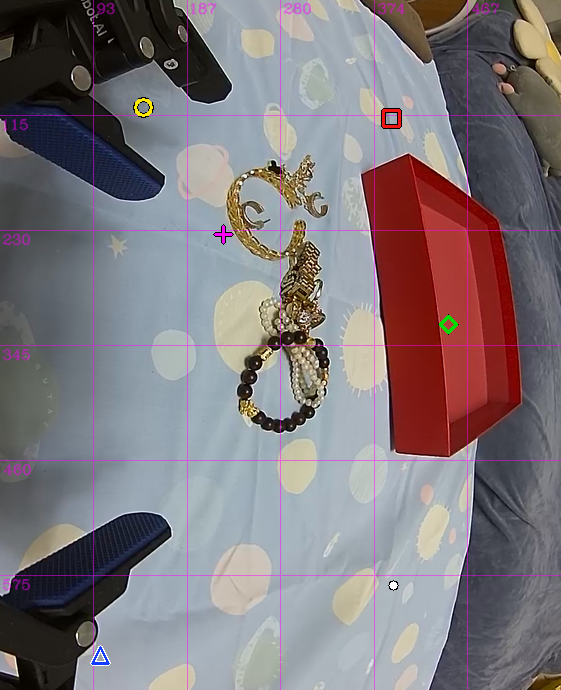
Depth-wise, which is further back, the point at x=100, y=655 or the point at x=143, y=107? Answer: The point at x=143, y=107.
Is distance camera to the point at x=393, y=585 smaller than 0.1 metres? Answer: No.
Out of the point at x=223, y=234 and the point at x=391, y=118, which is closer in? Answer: The point at x=223, y=234.
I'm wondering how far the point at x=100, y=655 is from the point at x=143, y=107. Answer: 0.298 metres.
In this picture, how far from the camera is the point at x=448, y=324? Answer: 0.381 metres.
